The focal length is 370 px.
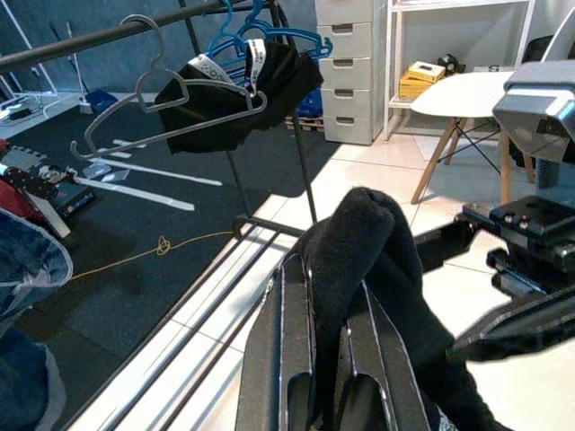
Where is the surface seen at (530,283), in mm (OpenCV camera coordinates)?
(121, 36, 180)

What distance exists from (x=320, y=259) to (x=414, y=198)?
144.4cm

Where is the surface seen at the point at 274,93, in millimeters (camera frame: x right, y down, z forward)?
(-33, -253, 773)

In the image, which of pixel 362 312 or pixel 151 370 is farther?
pixel 151 370

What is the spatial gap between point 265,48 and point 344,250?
766 millimetres

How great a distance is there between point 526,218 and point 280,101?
65.5 cm

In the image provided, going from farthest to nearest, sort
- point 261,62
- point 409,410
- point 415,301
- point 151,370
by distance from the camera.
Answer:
point 151,370, point 261,62, point 415,301, point 409,410

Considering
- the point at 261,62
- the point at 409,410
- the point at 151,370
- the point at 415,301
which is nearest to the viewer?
the point at 409,410

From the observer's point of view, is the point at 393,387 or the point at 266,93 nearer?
the point at 393,387

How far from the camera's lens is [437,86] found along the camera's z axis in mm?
1305

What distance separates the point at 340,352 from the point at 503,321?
10.7cm

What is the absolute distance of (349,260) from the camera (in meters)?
0.081

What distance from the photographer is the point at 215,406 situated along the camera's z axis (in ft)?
3.044

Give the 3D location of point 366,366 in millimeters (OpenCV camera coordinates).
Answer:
(14, 29, 67)

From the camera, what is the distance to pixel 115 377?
1.002 m

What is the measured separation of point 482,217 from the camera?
0.684 feet

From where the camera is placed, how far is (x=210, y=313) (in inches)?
40.12

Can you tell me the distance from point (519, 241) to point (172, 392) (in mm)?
1007

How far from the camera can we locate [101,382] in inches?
39.45

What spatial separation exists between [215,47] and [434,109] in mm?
734

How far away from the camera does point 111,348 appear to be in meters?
1.070

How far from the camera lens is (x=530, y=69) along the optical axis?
163mm

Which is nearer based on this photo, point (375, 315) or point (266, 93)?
point (375, 315)
